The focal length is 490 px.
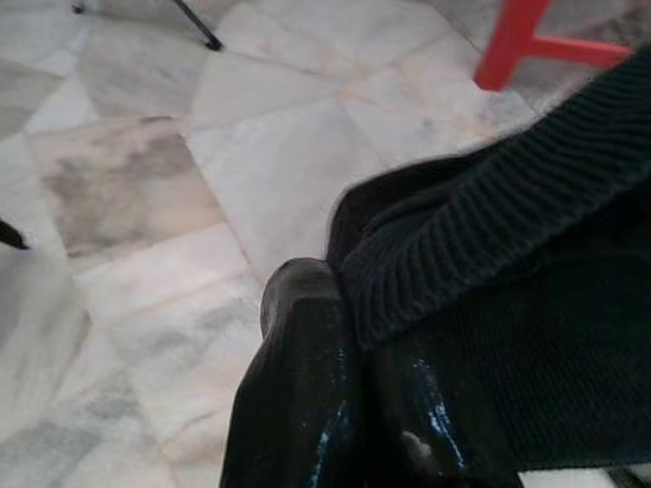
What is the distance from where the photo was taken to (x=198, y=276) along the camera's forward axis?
2.859 feet

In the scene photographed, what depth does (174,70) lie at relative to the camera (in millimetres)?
1057

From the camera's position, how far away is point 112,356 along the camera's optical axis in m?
0.829

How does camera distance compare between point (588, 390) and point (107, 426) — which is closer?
point (588, 390)

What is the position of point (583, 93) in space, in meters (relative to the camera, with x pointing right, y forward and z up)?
(0.036, 0.068, 0.021)

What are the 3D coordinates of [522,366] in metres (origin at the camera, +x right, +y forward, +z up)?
(0.036, 0.090, -0.023)

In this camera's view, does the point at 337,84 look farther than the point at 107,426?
Yes

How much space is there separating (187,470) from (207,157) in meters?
0.581

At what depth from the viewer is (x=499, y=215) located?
0.064m

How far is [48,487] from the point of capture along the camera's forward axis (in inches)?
29.89

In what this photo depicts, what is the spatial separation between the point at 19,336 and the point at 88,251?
0.644ft

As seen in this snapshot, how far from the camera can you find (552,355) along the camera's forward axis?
90mm

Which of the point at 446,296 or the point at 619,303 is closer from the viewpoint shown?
the point at 446,296

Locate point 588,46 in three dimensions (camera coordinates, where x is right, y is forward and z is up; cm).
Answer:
(47.3, 87.9, 35.5)

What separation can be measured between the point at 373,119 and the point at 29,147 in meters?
0.739

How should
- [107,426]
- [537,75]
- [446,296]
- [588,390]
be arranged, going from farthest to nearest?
[537,75] > [107,426] > [588,390] > [446,296]

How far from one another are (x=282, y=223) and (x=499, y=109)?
0.484m

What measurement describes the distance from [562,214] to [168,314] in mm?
858

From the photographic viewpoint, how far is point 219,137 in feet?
3.215

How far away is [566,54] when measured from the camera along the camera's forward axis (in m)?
0.896

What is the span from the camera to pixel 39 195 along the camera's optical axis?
0.964 metres

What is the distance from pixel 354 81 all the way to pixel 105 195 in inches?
22.14

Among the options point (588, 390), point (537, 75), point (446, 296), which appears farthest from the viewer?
point (537, 75)
